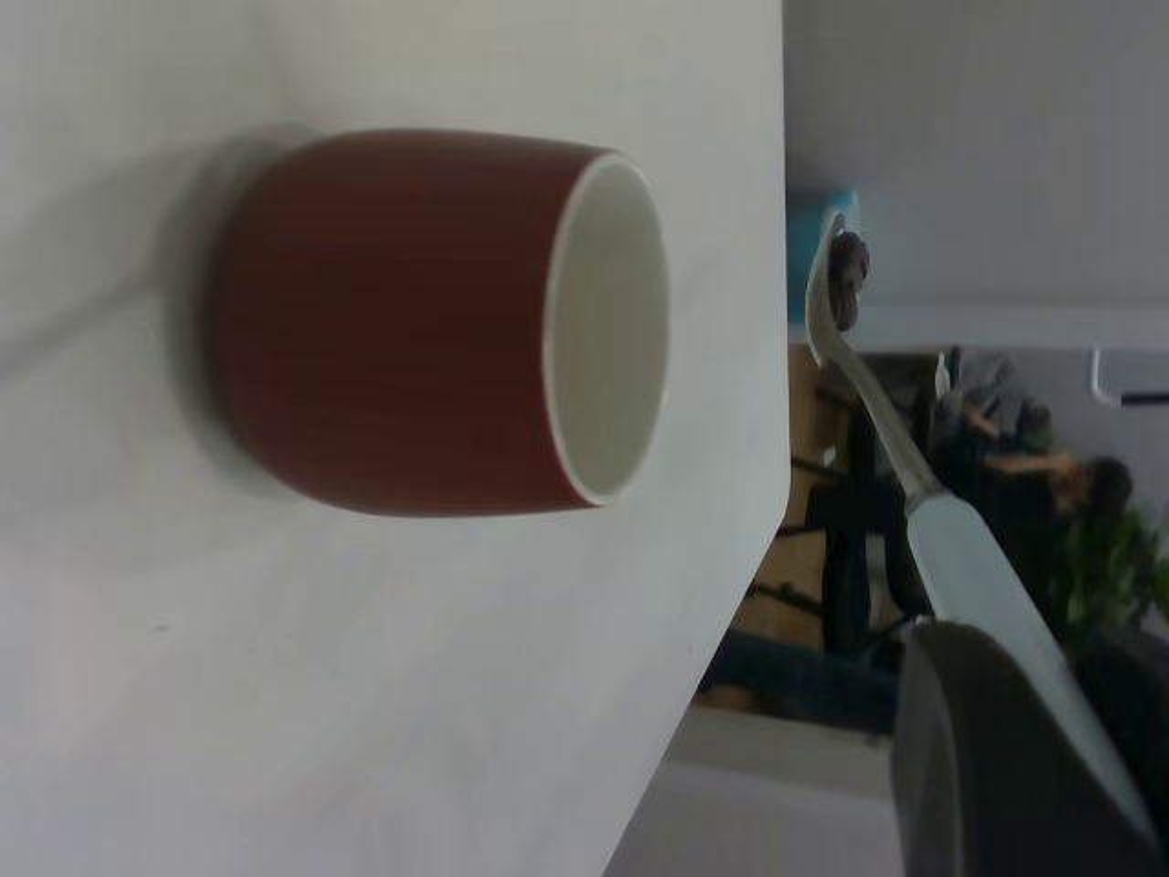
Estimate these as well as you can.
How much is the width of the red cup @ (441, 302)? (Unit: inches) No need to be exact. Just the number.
4
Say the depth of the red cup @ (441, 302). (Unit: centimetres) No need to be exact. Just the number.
22
